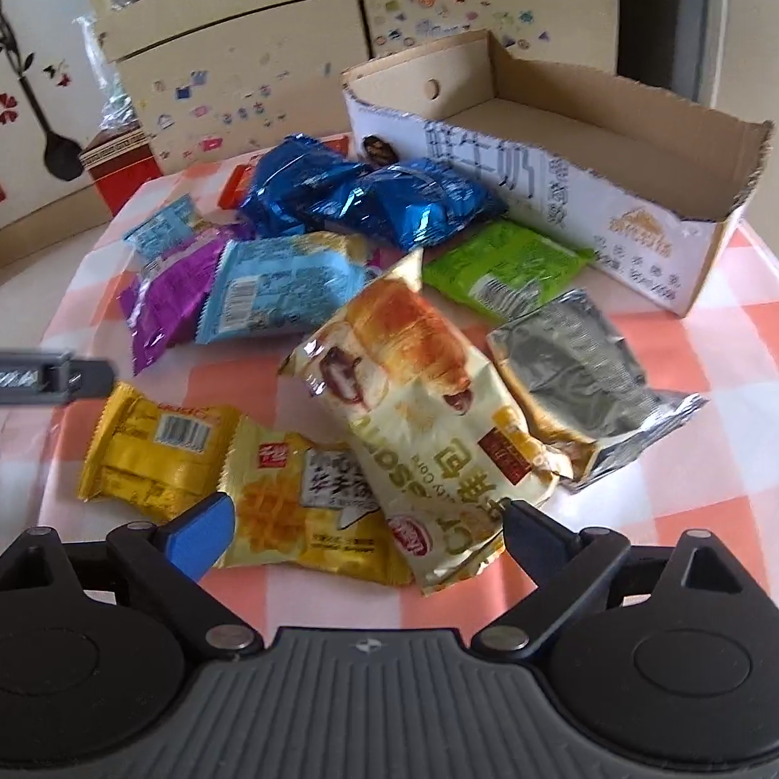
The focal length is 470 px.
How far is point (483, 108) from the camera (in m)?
0.384
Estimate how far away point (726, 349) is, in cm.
19.5
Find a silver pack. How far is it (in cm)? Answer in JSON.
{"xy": [586, 373], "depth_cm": 17.2}
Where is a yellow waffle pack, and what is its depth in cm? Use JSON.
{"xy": [307, 504], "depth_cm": 18.3}
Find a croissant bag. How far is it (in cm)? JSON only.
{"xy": [425, 403], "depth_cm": 16.0}
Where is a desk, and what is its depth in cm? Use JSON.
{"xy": [756, 465], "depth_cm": 15.9}
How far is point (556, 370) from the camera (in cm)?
17.7
